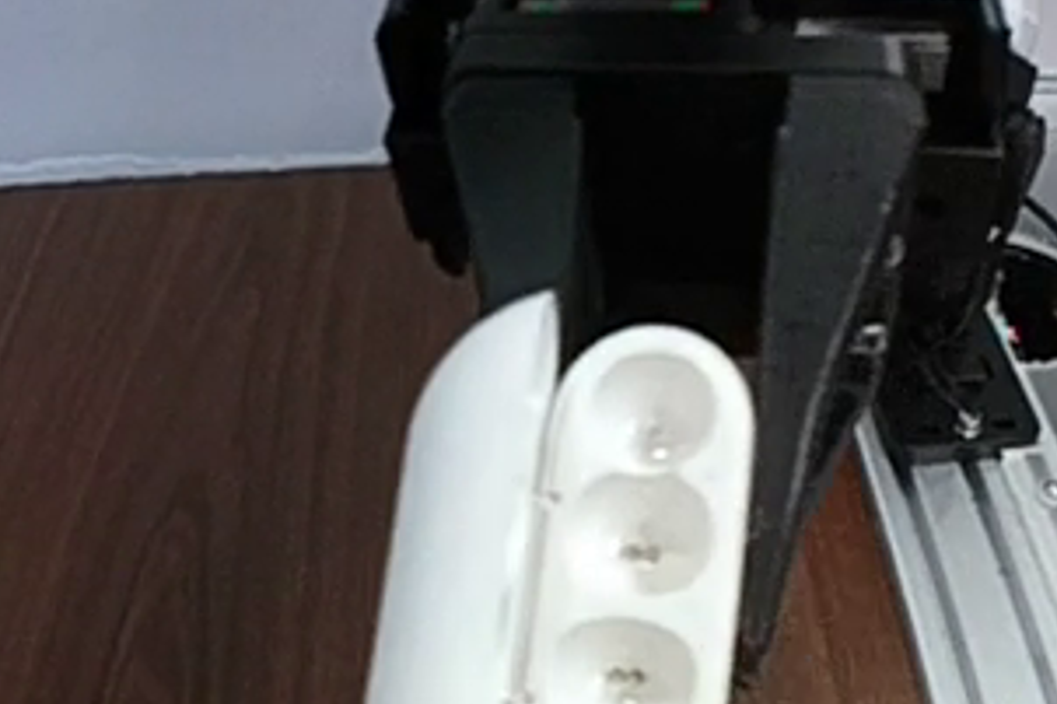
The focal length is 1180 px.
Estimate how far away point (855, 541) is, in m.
0.421
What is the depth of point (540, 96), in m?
0.166
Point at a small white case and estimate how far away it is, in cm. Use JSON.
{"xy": [554, 646], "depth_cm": 12.3}
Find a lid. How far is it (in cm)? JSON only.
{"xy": [453, 600], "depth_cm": 11.7}
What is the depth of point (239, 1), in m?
0.681
